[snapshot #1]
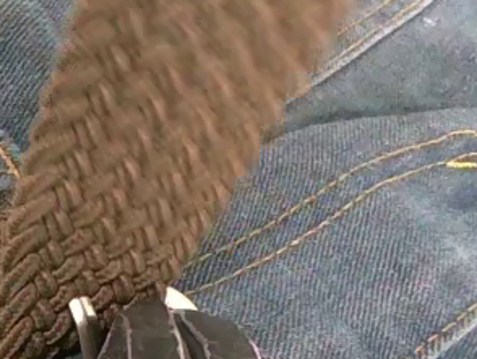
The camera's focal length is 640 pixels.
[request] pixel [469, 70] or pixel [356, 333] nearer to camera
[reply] pixel [356, 333]
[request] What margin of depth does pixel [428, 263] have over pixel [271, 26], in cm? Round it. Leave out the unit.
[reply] 6
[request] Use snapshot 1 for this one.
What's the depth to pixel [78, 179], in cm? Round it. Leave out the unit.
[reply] 8
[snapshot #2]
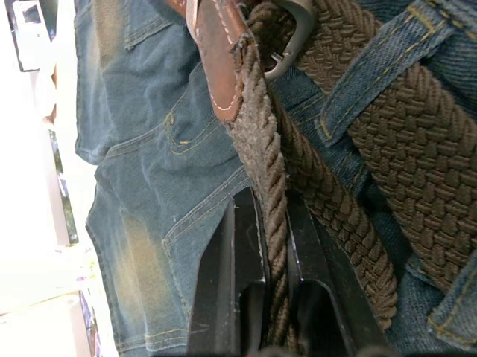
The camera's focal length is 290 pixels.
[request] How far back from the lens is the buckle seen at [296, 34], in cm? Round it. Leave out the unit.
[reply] 10
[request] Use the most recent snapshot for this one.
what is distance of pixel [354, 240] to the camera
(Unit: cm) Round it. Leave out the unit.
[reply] 10
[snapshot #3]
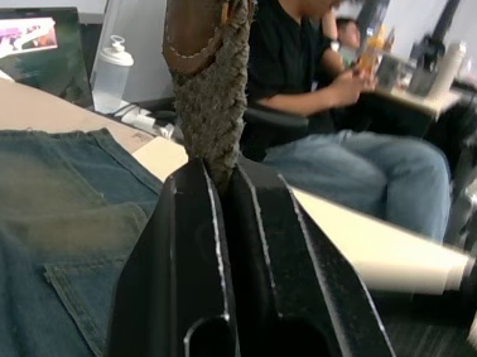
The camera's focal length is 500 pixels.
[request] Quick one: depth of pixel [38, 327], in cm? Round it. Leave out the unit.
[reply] 26
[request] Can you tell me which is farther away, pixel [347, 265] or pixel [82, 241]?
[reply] pixel [82, 241]
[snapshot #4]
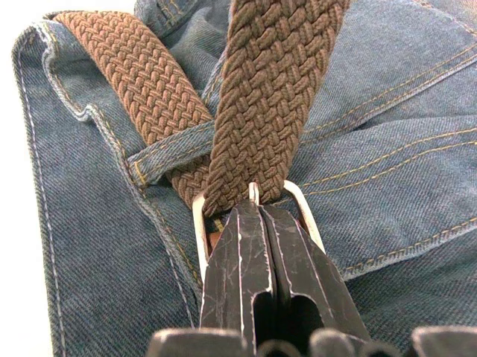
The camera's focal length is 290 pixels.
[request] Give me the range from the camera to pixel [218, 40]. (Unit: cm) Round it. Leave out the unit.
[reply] 15
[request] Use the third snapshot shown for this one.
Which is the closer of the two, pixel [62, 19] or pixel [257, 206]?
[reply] pixel [257, 206]
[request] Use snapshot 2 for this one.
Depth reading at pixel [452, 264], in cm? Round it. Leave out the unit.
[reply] 8
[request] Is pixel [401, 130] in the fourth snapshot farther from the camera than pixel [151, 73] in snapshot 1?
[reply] Yes.
